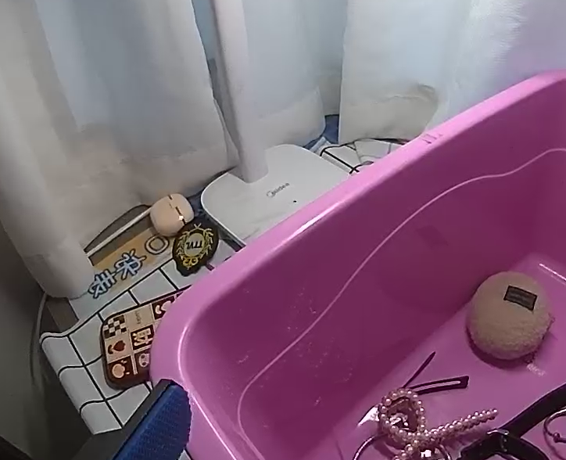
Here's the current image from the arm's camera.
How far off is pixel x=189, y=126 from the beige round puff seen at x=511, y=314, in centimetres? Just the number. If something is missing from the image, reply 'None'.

34.0

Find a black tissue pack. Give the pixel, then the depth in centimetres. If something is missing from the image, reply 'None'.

None

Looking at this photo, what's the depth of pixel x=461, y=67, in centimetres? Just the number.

32.3

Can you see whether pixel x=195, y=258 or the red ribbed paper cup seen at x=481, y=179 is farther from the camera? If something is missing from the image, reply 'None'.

None

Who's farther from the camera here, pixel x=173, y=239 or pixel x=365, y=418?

pixel x=173, y=239

